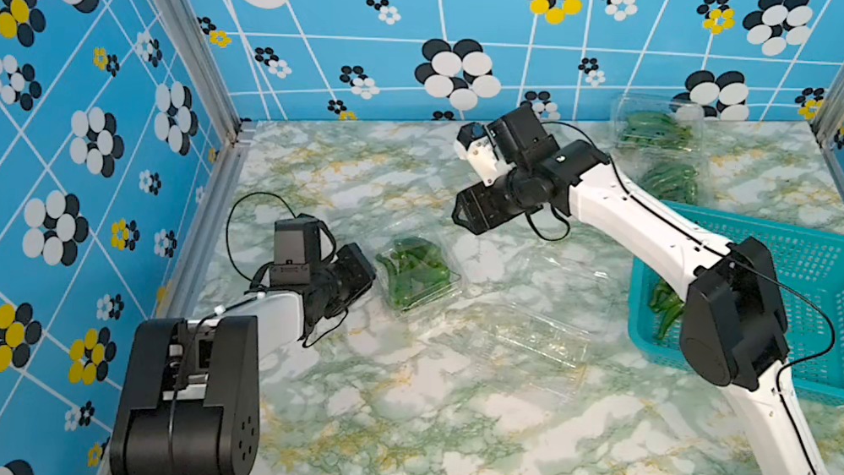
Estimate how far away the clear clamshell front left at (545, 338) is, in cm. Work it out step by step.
Physical size ≈ 15.8 cm
Edges: (498, 315), (592, 360)
Size in the image = √((592 - 498)² + (360 - 315)²) = 104 px
Focal length ≈ 620 px
Distance = focal length · physical size / size in the image = 620 · 15.8 / 104 = 94.2 cm
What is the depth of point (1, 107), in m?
0.698
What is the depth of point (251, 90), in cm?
120.0
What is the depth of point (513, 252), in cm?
104.5
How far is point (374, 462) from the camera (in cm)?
83.5
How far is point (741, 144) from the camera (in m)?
1.198
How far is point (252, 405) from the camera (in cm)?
50.7
